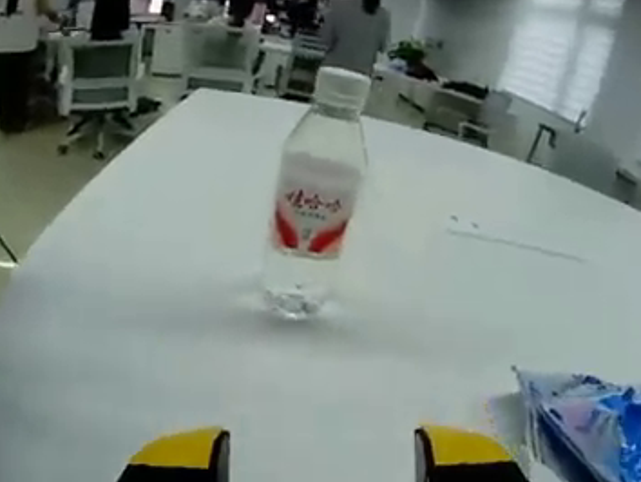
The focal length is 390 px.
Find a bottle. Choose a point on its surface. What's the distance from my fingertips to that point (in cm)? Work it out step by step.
Where the fingertips would meet: pixel (314, 414), depth ~ 12.4 cm
Bottle: pixel (323, 153), depth ~ 21.8 cm
Forward = object depth - fingertip depth = 21.8 - 12.4 = 9.4 cm
Right of the fingertips ~ 0.3 cm
Down from the fingertips ~ -11.6 cm
Total distance = sqrt(forward**2 + right**2 + down**2) = sqrt(9.4**2 + 0.3**2 + (-11.6)**2) = 14.9 cm
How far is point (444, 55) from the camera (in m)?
5.00
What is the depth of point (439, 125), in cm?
318.2
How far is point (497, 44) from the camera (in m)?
3.81
